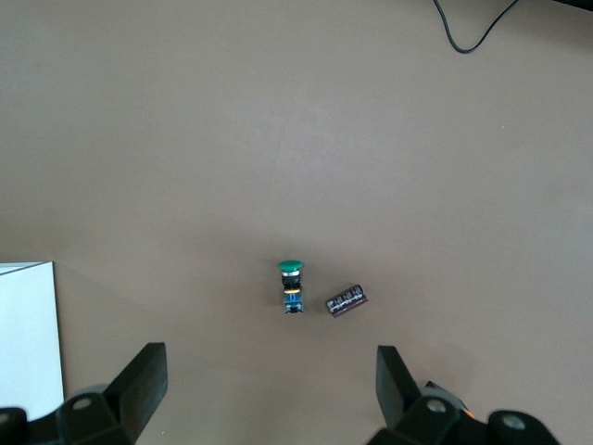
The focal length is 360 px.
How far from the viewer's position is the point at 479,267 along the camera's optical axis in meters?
0.58

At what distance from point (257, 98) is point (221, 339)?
1.303 feet

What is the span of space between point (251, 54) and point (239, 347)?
473 millimetres

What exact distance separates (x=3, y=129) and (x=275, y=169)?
17.45 inches

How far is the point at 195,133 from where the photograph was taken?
56.7 centimetres

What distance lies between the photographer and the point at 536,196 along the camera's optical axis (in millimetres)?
568

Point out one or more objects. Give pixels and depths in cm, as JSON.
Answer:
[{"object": "button", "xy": [291, 286], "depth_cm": 55.2}]

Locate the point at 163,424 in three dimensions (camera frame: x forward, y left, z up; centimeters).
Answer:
(61.6, 23.4, -34.7)

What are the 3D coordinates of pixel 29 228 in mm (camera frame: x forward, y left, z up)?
(587, 445, -8)

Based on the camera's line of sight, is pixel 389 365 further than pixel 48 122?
No

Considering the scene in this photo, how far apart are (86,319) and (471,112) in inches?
28.06

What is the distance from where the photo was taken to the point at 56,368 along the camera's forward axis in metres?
0.59

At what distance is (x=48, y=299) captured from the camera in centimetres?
57.7

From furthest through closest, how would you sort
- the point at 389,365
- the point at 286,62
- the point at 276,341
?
the point at 276,341 → the point at 286,62 → the point at 389,365

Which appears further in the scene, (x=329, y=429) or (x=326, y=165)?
(x=329, y=429)

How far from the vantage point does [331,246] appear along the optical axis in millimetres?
581

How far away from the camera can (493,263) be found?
57.9cm

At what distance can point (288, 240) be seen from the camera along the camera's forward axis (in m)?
0.58
